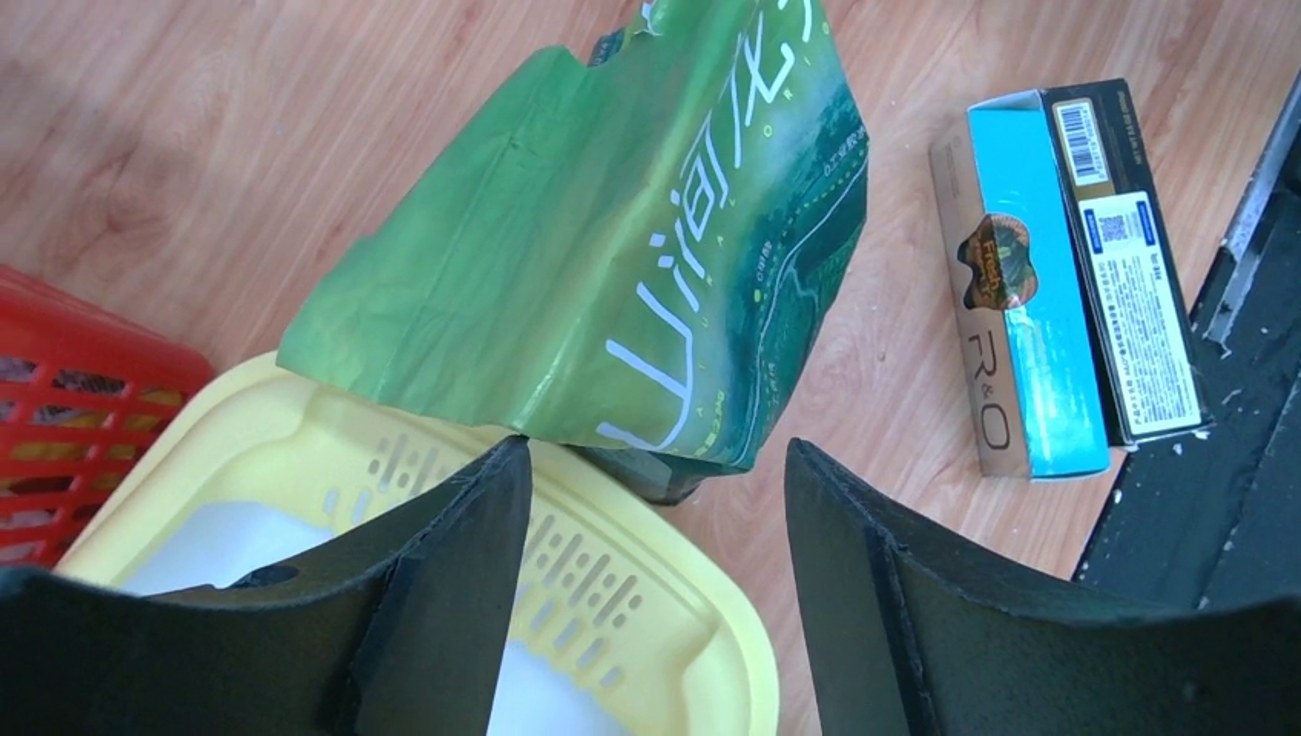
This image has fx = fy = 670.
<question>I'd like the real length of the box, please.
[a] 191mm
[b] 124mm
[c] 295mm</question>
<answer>a</answer>
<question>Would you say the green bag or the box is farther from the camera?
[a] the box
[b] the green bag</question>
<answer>a</answer>
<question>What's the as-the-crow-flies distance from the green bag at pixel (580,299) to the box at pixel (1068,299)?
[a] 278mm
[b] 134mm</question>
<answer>a</answer>
